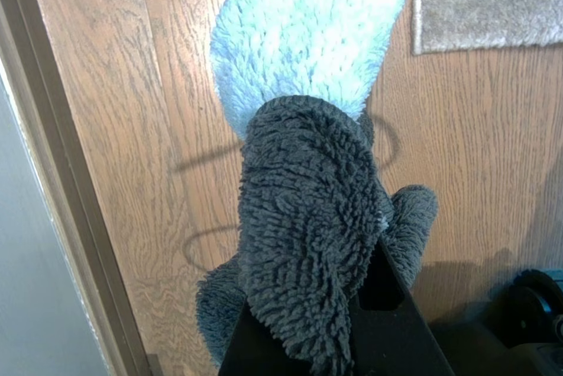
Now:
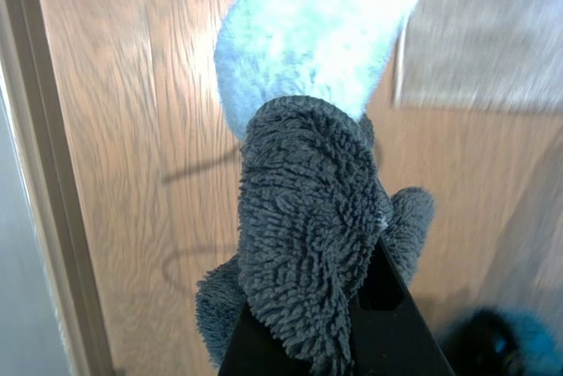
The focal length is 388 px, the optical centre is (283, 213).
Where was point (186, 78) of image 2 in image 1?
[189, 47]
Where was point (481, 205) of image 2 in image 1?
[517, 157]
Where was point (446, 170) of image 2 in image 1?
[476, 122]
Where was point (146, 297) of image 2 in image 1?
[171, 280]
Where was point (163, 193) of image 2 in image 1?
[177, 174]
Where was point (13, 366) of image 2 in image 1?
[44, 355]
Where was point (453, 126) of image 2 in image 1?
[481, 72]
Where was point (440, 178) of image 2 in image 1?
[470, 132]
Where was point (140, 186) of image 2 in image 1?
[153, 167]
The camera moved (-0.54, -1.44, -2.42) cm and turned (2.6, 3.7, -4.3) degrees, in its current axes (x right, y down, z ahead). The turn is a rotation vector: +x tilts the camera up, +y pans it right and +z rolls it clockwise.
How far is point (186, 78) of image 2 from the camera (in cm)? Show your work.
In image 1: (189, 47)
Lens distortion: small
Without the rotation = (189, 47) rotated by (-2.6, -3.7, 4.3) degrees = (176, 57)
Parallax in y = 57 - 78 = -21 px
Pixels from centre = 57 - 213 = -156 px
Depth = (focal length · move down - pixels from centre · move ahead) / parallax = (388 · (-1.44) - (-156) · (-2.42)) / (-21) = (-558.72 - 377.52) / (-21) = -936.24 / (-21) = 44.6 cm
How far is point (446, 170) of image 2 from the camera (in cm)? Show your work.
In image 1: (476, 122)
Lens distortion: small
Without the rotation = (476, 122) rotated by (-2.6, -3.7, 4.3) degrees = (450, 156)
Parallax in y = 156 - 170 = -14 px
Pixels from centre = 156 - 213 = -57 px
Depth = (focal length · move down - pixels from centre · move ahead) / parallax = (388 · (-1.44) - (-57) · (-2.42)) / (-14) = (-558.72 - 137.94) / (-14) = -696.66 / (-14) = 49.8 cm
